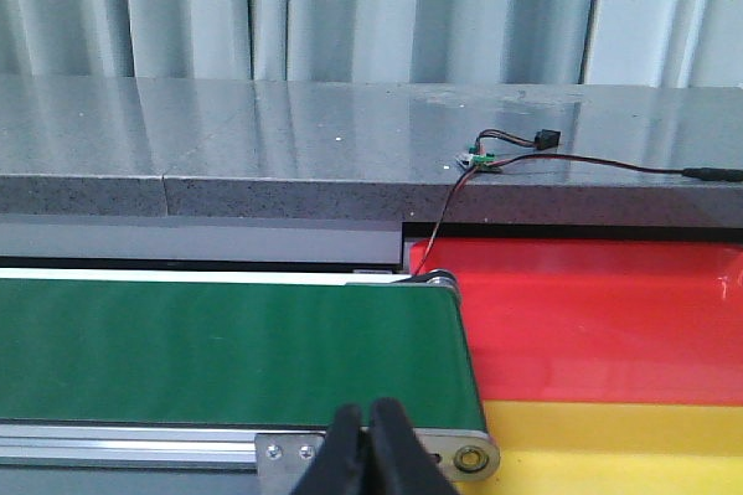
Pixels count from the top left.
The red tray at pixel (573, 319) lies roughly 43.8cm from the fingertips.
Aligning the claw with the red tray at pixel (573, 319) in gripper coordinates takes 17.9cm right and 14.0cm down.
